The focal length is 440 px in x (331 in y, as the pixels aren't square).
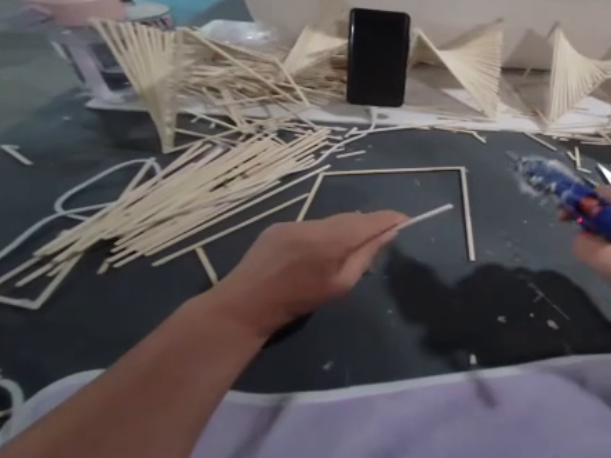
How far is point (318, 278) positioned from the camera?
1.083 feet

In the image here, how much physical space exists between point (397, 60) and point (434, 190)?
0.24 m

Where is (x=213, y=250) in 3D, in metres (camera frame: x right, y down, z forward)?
(-0.073, 0.020, 0.476)

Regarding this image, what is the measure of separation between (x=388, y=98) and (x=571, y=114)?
0.908ft

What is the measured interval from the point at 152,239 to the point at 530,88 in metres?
0.55

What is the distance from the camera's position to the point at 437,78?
650 millimetres

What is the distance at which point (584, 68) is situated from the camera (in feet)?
1.55

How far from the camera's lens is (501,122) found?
1.810 ft

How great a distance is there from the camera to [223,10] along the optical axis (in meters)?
1.02

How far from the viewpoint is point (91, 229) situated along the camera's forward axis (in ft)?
1.61

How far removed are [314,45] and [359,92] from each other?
0.12m

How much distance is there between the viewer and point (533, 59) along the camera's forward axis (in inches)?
22.43

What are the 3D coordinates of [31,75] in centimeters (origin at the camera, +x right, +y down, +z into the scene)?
(-106.0, -86.3, 221.8)

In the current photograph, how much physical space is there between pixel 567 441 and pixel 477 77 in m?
0.51

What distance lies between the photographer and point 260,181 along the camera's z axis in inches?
20.80

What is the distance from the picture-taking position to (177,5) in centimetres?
205.9

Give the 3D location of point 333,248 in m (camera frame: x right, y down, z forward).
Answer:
(0.019, 0.017, 0.328)
